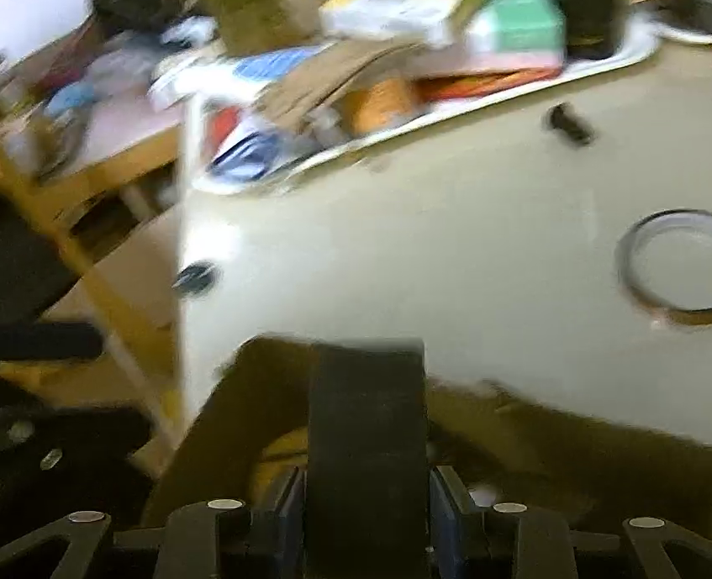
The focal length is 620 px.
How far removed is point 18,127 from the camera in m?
0.829

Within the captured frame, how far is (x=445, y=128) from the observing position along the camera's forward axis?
1.657 feet

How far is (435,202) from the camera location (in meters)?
0.450

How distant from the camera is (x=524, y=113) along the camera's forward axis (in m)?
0.492

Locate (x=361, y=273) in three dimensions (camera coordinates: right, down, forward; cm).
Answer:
(0.4, -1.1, 42.4)

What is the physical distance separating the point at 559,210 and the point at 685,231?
0.088 meters

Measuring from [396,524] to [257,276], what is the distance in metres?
0.337

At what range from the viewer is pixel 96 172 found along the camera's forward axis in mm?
836

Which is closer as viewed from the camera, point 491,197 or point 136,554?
point 136,554

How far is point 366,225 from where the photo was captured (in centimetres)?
45.4

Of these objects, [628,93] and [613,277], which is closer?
[613,277]

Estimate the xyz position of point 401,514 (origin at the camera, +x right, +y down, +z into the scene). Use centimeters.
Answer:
(1.0, 4.8, 12.9)

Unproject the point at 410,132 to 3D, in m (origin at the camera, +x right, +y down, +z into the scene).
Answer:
(0.045, -0.131, 0.514)

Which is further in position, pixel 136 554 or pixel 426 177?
pixel 426 177

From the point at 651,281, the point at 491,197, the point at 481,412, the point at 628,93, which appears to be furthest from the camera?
the point at 628,93

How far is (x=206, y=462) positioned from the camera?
0.282 metres

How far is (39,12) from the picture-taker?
98.8 cm

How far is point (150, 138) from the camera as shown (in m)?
0.820

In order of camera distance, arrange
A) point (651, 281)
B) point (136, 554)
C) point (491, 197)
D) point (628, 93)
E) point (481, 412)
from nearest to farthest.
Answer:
point (136, 554)
point (481, 412)
point (651, 281)
point (491, 197)
point (628, 93)

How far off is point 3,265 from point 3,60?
0.545 m

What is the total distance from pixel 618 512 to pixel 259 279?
0.291m

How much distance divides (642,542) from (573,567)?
0.045 feet

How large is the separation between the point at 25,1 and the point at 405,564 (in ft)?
3.952
